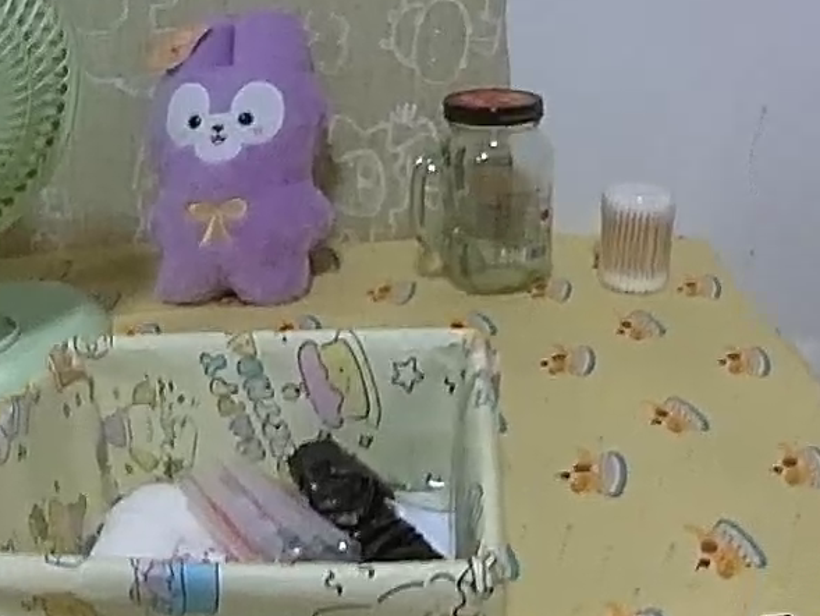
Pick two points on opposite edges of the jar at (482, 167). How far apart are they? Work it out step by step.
Real size ~ 14.9 cm
Opposite edges: (482, 88), (482, 293)
Size in pixels = 293 - 88 = 205 px
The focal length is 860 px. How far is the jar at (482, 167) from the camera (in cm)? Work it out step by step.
Distance from the camera = focal length * real size / size in pixels = 860 * 14.9 / 205 = 62.5 cm
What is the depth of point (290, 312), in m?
0.620
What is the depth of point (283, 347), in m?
0.372
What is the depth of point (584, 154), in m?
0.691
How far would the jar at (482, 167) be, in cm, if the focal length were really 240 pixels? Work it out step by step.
Distance from the camera = focal length * real size / size in pixels = 240 * 14.9 / 205 = 17.4 cm
